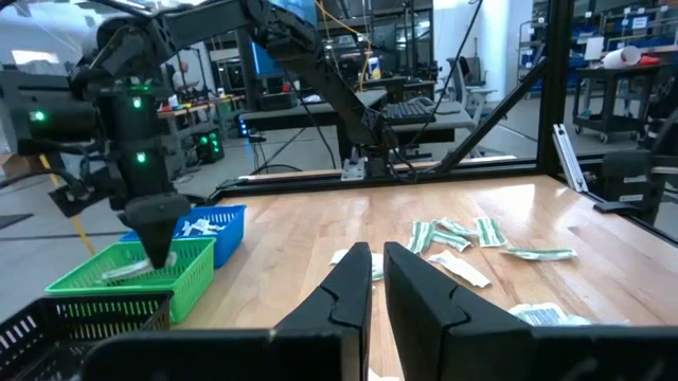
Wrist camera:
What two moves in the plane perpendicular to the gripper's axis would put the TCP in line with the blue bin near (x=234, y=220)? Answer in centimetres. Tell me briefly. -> You'd move 17.4 cm left and 15.9 cm down.
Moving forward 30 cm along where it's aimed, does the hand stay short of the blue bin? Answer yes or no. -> Yes
